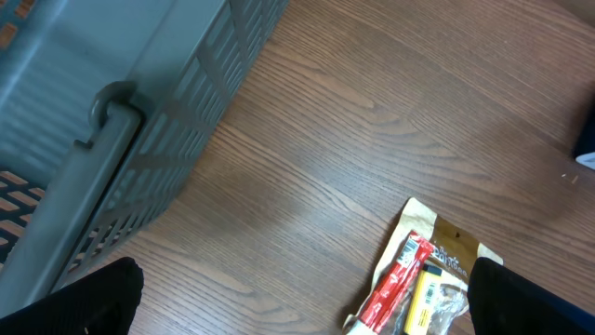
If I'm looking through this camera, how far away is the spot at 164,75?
Roughly 14.3 cm from the viewpoint.

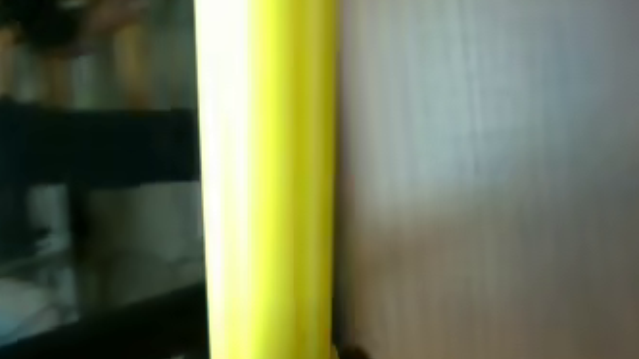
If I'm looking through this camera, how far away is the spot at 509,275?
Roughly 22.0 cm from the viewpoint.

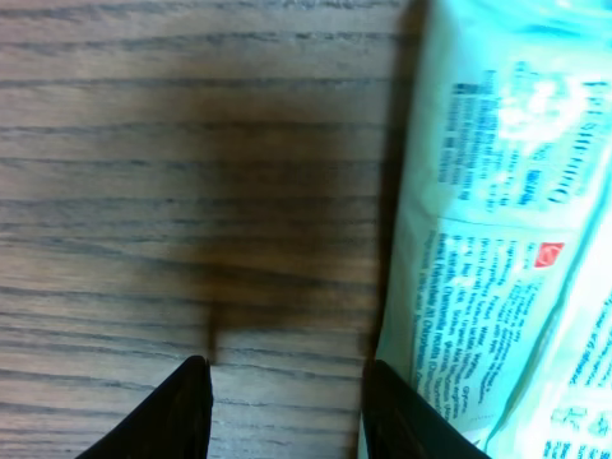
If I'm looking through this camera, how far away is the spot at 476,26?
Roughly 8.2 cm from the viewpoint.

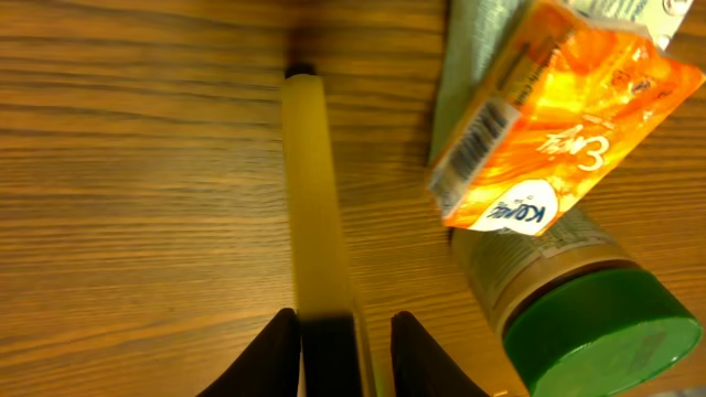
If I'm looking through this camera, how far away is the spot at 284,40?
Roughly 12.4 cm from the viewpoint.

